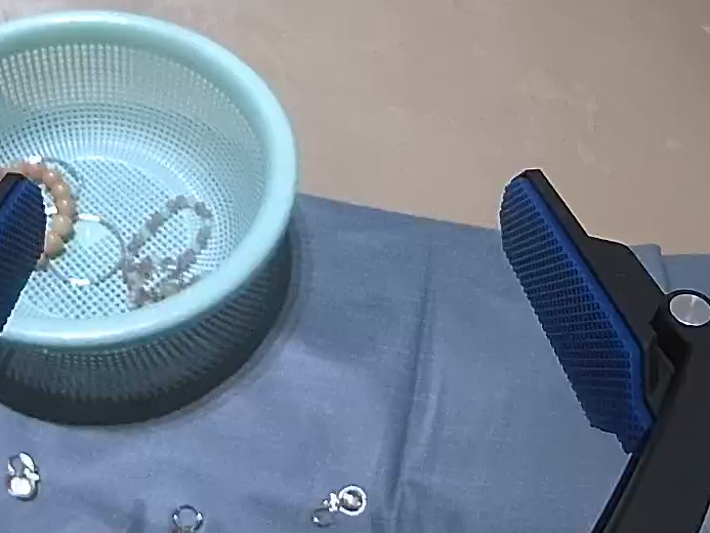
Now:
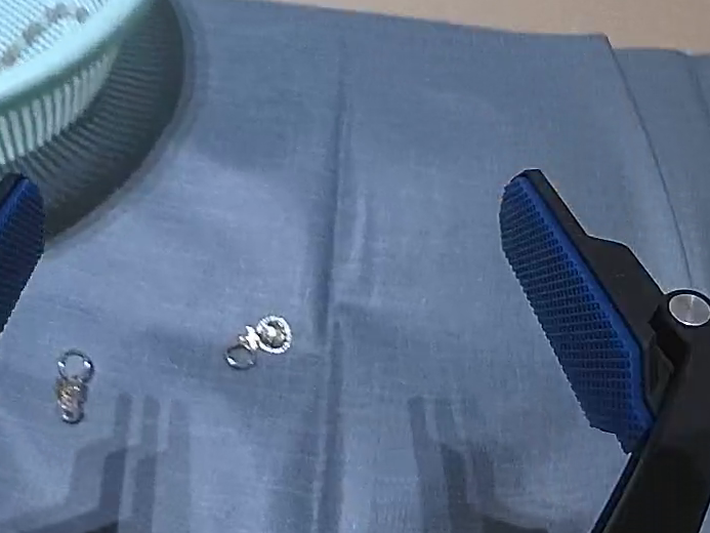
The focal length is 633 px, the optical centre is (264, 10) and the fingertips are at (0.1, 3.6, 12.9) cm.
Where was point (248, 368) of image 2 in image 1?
[328, 526]
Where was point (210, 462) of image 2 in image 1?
out of view
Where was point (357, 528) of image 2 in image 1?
out of view
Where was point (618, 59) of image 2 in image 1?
[666, 267]
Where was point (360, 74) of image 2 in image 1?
[442, 282]
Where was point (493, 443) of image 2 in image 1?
out of view
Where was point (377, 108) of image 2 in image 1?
[454, 314]
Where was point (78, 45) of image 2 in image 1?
[221, 283]
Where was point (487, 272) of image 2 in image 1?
[529, 457]
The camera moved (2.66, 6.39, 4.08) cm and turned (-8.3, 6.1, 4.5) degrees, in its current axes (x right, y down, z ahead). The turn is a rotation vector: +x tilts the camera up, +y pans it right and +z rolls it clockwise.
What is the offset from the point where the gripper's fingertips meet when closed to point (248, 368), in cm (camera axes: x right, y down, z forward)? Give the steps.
In image 1: (328, 526)
Lens distortion: too large to triangulate
Depth by eye ≈ 19.4 cm
Right of the camera ≈ -0.6 cm
Down from the camera ≈ 12.4 cm
Offset = (right, down, depth) − fingertips = (-0.6, 12.4, 19.4) − (0.1, 3.6, 12.9) = (-0.7, 8.8, 6.5) cm
If I closed now, would that point be between the fingertips? no
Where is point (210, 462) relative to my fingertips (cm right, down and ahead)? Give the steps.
In image 1: out of view, so can't triangulate
Depth by eye ≈ 16.7 cm
Right of the camera ≈ -1.8 cm
Down from the camera ≈ 14.7 cm
Offset = (right, down, depth) − fingertips = (-1.8, 14.7, 16.7) − (0.1, 3.6, 12.9) = (-1.9, 11.1, 3.8) cm
If I closed now, would that point be between the fingertips? no
